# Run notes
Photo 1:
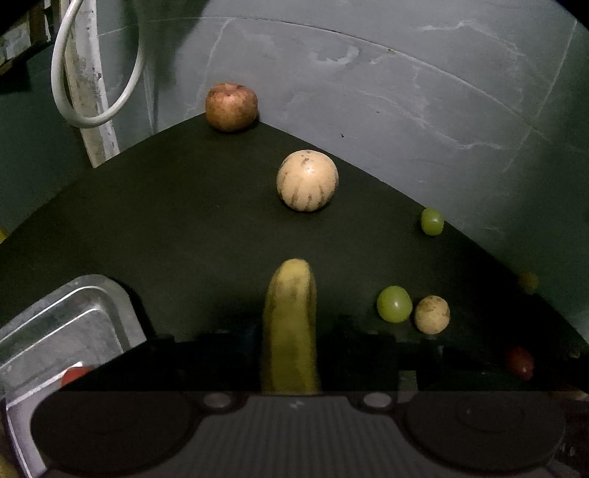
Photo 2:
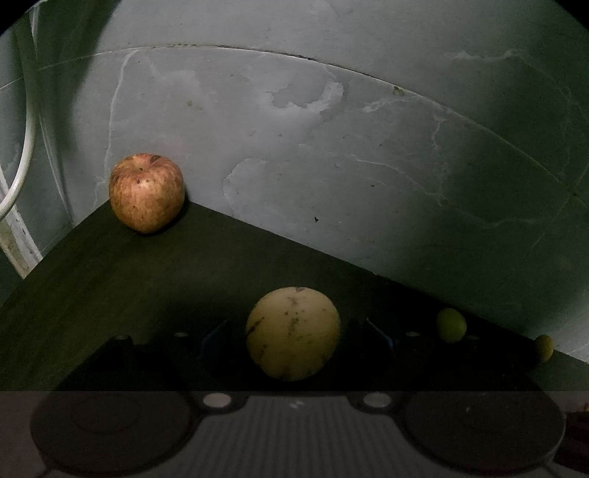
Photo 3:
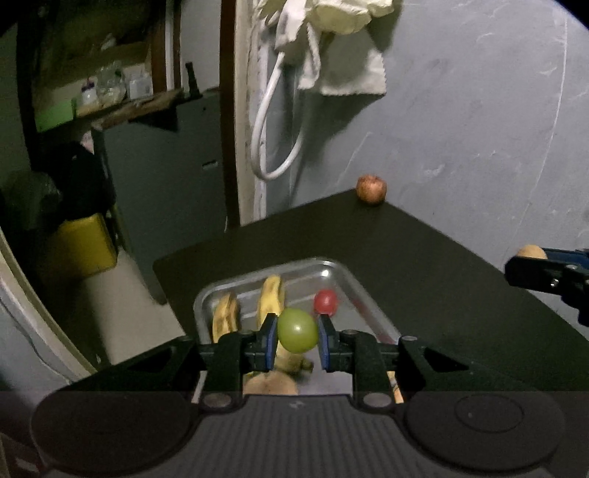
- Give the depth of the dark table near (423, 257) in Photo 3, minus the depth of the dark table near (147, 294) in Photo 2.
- 26.4 cm.
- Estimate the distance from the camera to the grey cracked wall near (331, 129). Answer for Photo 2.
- 15.8 cm.
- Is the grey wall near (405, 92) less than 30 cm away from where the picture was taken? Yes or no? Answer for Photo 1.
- Yes.
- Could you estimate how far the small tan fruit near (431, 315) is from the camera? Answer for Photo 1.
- 16.5 cm.
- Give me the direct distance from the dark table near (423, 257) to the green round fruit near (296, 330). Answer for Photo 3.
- 35.3 cm.
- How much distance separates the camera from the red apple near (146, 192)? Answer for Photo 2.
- 16.7 cm.
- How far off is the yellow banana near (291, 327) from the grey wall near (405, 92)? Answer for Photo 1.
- 22.7 cm.
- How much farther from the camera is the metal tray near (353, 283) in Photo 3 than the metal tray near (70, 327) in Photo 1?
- 21.3 cm.
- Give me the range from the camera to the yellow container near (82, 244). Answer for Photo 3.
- 115.5 cm.
